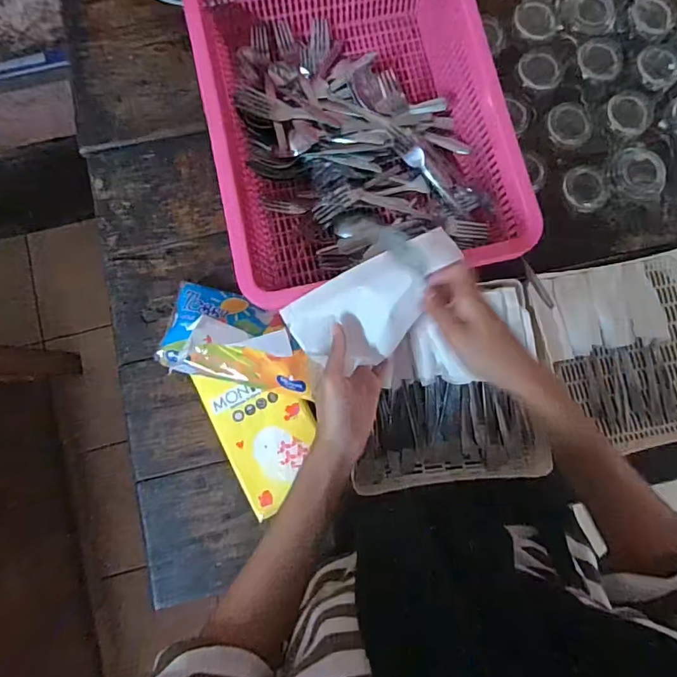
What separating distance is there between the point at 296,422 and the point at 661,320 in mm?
442

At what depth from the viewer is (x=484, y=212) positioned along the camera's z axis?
1.878 feet

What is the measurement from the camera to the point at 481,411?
554 mm

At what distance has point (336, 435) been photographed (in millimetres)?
432

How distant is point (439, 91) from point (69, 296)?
46.00 inches

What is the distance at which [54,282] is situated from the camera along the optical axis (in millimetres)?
1333

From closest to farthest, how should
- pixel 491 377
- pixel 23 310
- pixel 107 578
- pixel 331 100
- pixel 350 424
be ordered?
pixel 491 377 < pixel 350 424 < pixel 331 100 < pixel 107 578 < pixel 23 310

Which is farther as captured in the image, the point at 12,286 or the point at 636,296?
the point at 12,286

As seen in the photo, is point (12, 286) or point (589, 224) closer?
point (589, 224)

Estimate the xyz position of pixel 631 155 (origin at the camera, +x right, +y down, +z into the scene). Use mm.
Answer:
(343, -214, 556)

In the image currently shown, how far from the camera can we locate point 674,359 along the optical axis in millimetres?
578

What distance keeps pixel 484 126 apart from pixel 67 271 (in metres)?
1.221

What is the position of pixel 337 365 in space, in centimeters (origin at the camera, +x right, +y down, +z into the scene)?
(-0.1, 2.3, 44.4)

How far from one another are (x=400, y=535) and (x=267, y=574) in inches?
5.03

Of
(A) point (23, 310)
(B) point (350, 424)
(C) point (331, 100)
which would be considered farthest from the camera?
(A) point (23, 310)

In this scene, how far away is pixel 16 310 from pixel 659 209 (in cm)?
142.6

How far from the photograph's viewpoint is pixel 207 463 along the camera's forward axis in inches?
23.03

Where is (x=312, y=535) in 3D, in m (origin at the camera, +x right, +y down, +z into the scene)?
(-0.021, 0.158, 0.418)

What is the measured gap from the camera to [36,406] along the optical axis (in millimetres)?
1078

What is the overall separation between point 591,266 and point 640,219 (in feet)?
0.360

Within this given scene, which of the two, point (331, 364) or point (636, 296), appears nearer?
point (331, 364)

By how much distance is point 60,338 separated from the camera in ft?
4.199

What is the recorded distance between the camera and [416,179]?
1.938 feet
